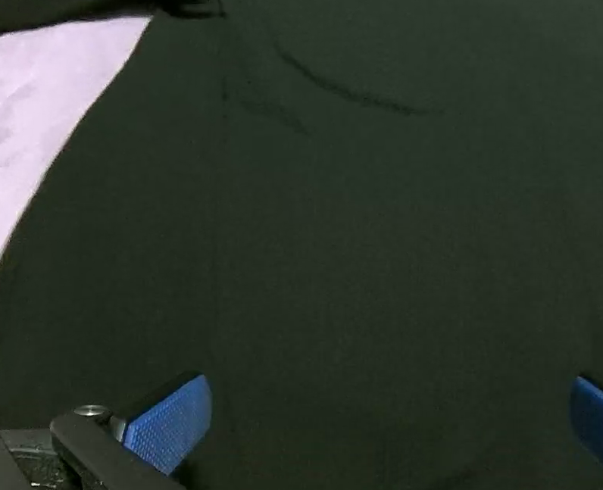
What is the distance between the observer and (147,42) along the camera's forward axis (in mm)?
299

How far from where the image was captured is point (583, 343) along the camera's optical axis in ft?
0.724

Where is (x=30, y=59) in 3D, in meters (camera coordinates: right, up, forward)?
(-0.159, 0.105, 0.289)

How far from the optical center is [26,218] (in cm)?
21.8

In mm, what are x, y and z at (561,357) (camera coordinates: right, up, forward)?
(108, -48, 216)

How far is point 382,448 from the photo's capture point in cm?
19.1

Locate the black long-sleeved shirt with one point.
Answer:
(423, 191)

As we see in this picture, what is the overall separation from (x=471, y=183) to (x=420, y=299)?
0.241 feet

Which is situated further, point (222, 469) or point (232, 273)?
point (232, 273)

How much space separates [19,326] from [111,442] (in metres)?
0.136

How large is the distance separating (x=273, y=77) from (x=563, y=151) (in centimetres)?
16.5

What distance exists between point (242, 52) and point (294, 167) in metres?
0.087

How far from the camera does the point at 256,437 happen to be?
18.9cm

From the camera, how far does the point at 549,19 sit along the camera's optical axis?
37.4 centimetres

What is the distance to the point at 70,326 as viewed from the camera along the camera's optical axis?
20.1 cm

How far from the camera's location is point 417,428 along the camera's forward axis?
0.196 meters

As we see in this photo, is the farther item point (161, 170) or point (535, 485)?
point (161, 170)

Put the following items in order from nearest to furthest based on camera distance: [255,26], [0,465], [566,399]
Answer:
[0,465] → [566,399] → [255,26]
